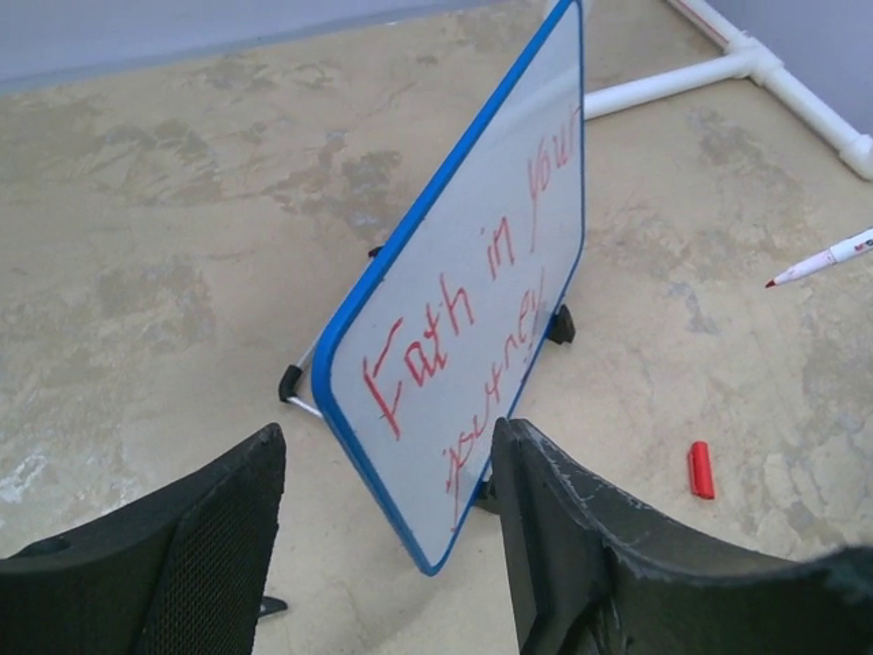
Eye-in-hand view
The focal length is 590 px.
How far sideways must you move the gripper to be aligned with the red marker at 846,250? Tell me briefly. -> 210 mm to the right.
After going 80 mm forward, am I still short of the red marker at 846,250? Yes or no? -> yes
